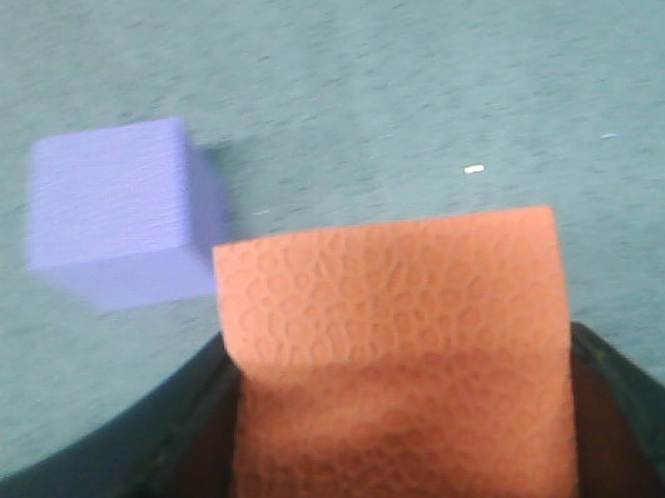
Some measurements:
Ignore everything else; how wide is the held cube at (118, 213)? A rough figure will do.
Answer: around 87 millimetres
Which is the closer of the two, the held cube at (118, 213) or the orange cube at (395, 377)?
Answer: the orange cube
Estimate how far the held cube at (118, 213) lies from the orange cube at (395, 377) in the physical scene. A rough figure will do.
Answer: around 184 millimetres
